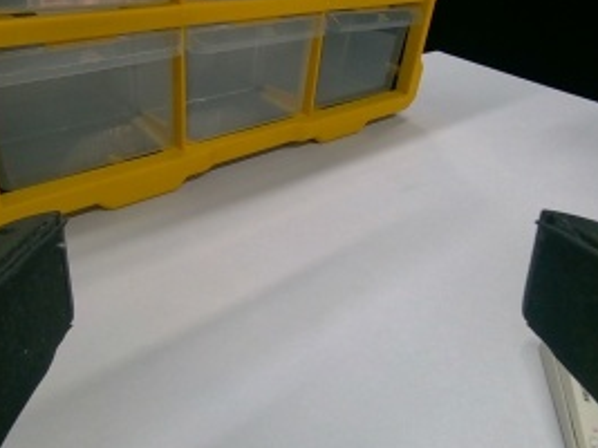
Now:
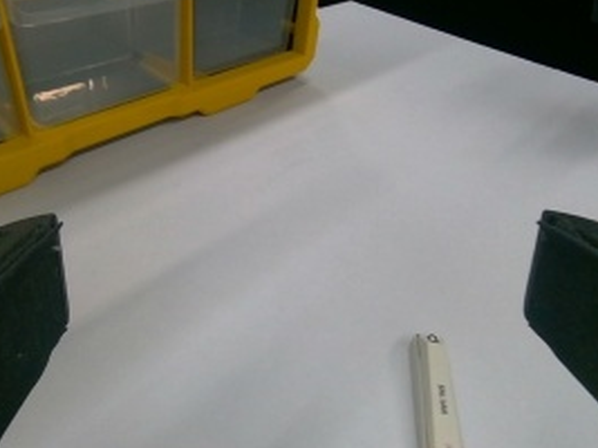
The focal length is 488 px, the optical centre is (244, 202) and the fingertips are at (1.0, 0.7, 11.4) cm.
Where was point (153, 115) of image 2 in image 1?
[279, 138]
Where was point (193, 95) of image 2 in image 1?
[312, 123]
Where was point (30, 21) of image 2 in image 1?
[204, 49]
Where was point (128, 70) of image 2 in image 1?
[253, 100]
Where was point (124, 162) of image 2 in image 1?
[253, 177]
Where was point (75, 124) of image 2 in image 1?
[216, 141]
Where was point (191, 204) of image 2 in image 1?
[318, 216]
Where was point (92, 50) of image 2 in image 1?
[220, 82]
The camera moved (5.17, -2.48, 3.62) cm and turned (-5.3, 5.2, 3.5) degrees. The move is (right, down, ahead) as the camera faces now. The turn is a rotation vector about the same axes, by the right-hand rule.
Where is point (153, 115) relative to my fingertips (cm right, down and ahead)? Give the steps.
Same point in image 1: (279, 138)
Lens distortion: small
Corrected for the turn = (279, 138) rotated by (5.3, -5.2, -3.5) degrees = (229, 91)
Shift in x = 229 - 153 = 76 px
Pixels from centre = 229 - 244 = -15 px
Depth = (focal length * move right - pixels from centre * move ahead) / shift = (488 * 5.17 - (-15) * 3.62) / 76 = (2522.96 - (-54.3)) / 76 = 2577.26 / 76 = 33.9 cm
Right of the camera = (x - centre x) * depth / focal length = (153 - 244) * 33.9 / 488 = -6.3 cm
Down from the camera = (y - centre y) * depth / focal length = (115 - 202) * 33.9 / 488 = -6.0 cm
From the fingertips = (right, down, depth) - fingertips = (-6.3, -6.0, 33.9) - (1.0, 0.7, 11.4) = (-7.3, -6.7, 22.5) cm
Is that point where the fingertips would close? no
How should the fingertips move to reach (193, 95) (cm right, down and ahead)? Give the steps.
Same point in image 1: (312, 123)
Lens distortion: small
Corrected for the turn = (312, 123) rotated by (5.3, -5.2, -3.5) degrees = (262, 74)
Shift in x = 262 - 193 = 69 px
Pixels from centre = 262 - 244 = 18 px
Depth = (focal length * move right - pixels from centre * move ahead) / shift = (488 * 5.17 - 18 * 3.62) / 69 = (2522.96 - 65.16) / 69 = 2457.8 / 69 = 35.6 cm
Right of the camera = (x - centre x) * depth / focal length = (193 - 244) * 35.6 / 488 = -3.7 cm
Down from the camera = (y - centre y) * depth / focal length = (95 - 202) * 35.6 / 488 = -7.8 cm
From the fingertips = (right, down, depth) - fingertips = (-3.7, -7.8, 35.6) - (1.0, 0.7, 11.4) = (-4.7, -8.5, 24.2) cm
Is that point where the fingertips would close? no
